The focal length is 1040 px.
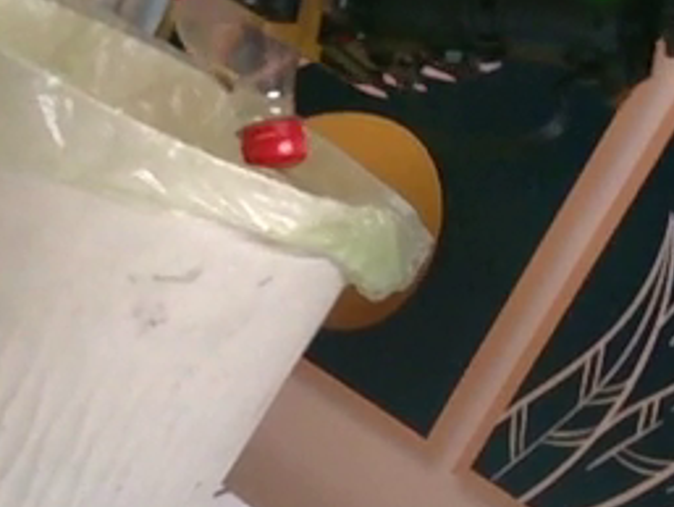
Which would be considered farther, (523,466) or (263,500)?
(263,500)

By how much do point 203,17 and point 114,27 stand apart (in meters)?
0.18

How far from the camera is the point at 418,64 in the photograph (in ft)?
1.53

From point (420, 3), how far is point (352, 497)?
51.7cm

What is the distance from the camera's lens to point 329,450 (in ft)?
2.83

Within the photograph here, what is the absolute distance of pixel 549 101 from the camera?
0.80 meters

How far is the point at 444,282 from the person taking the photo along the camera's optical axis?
0.83 m

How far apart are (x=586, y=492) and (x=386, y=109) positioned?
0.34m

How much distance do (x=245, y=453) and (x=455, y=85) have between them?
35.1 cm

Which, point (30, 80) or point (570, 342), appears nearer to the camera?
point (30, 80)

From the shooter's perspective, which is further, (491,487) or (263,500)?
(263,500)

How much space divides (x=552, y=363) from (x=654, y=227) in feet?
0.41

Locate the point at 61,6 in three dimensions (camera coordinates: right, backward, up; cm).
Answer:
(-16.1, -62.1, 14.3)

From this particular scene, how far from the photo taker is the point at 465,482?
818mm

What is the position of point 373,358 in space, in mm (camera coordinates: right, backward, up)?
(30, -850, -87)

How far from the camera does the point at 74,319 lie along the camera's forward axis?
1.417ft

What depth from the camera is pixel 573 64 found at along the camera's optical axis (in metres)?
0.42

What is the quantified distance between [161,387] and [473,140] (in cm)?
43.1

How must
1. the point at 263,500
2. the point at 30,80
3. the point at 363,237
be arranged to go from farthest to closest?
the point at 263,500 → the point at 363,237 → the point at 30,80

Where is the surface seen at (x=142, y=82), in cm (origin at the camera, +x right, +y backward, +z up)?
(-12.0, -65.1, 10.3)

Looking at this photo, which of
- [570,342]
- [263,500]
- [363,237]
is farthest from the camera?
[263,500]

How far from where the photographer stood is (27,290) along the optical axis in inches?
16.91

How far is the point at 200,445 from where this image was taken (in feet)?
1.62
